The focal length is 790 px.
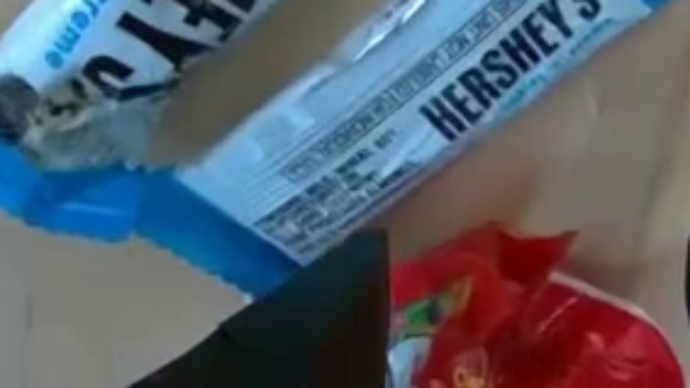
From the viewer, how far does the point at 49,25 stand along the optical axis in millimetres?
106

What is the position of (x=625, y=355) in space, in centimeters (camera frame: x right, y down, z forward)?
(4.8, 2.8, 13.3)

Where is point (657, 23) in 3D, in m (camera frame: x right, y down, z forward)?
(0.050, -0.027, 0.120)

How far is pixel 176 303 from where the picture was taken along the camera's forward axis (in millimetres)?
150

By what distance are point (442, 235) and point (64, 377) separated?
7.6 centimetres

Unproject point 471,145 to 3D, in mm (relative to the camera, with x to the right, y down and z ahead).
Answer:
(22, -8, 132)

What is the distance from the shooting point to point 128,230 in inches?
4.95

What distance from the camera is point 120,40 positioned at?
107 mm

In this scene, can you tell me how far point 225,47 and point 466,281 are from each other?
0.053 m

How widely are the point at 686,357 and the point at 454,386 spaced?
0.180 ft

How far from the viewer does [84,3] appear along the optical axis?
0.104m

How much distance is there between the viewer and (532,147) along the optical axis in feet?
0.433

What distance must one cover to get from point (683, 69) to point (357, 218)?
59 millimetres

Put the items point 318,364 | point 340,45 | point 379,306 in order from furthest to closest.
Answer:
point 340,45
point 379,306
point 318,364

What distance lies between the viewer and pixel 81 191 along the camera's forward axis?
0.121m

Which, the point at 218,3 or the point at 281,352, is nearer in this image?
the point at 281,352

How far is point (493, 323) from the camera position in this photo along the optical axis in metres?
0.132

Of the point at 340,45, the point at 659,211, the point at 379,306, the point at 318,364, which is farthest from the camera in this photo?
the point at 659,211

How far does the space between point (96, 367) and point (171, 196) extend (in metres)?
0.050

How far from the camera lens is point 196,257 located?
0.427ft

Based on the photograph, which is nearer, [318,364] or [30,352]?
[318,364]

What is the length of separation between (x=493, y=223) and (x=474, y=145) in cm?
1.6

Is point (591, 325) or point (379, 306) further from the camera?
point (591, 325)
